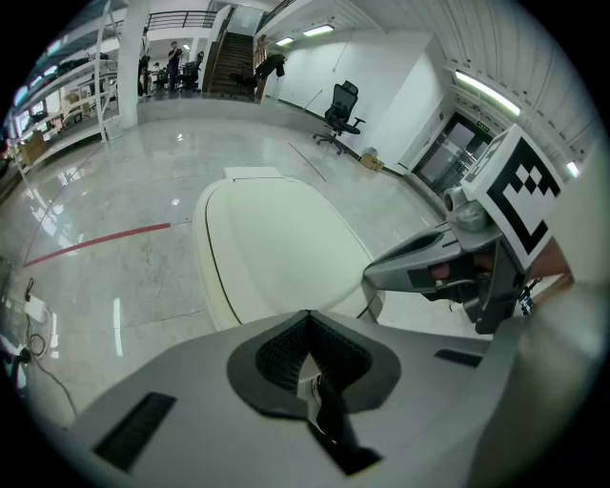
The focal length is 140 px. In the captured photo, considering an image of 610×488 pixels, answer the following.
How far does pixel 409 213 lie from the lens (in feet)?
5.520

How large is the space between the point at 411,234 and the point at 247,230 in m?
1.630

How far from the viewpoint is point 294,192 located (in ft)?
0.709

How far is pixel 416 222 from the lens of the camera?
1614 mm

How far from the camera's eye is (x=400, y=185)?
106.18 inches

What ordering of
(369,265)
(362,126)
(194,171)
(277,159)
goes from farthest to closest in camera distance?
(362,126)
(277,159)
(194,171)
(369,265)

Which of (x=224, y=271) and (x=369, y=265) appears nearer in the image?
(x=224, y=271)

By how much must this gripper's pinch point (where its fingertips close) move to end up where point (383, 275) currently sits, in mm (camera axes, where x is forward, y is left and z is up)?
(23, -71, 20)

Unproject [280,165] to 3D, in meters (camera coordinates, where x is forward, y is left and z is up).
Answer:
(1.125, 0.207, 0.665)

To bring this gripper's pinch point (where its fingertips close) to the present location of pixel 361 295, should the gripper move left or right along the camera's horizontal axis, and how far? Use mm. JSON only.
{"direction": "right", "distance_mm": 56}

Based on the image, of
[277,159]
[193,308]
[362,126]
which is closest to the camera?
[193,308]

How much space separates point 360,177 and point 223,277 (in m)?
2.003

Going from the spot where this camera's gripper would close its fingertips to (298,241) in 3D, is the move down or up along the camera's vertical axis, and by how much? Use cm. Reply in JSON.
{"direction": "up", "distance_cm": 5.5}

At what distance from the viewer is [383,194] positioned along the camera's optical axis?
1676mm

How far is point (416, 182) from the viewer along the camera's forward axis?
3314mm

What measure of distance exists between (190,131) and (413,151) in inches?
176.14

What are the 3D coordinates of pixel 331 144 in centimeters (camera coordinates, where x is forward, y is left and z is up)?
(243.8, -50.5, 192.0)

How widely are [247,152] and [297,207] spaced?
50.42 inches

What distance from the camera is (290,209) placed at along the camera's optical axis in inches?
7.39

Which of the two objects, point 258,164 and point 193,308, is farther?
point 258,164

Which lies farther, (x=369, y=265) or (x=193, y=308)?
(x=193, y=308)

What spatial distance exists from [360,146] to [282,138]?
4.782 ft

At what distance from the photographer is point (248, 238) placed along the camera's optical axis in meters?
0.141

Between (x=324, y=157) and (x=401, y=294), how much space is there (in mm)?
1731

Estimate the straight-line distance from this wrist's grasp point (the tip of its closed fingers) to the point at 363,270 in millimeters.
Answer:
91

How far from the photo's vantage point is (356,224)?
0.987 m

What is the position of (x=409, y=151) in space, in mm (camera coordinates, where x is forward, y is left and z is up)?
(2688, -2540, 2257)
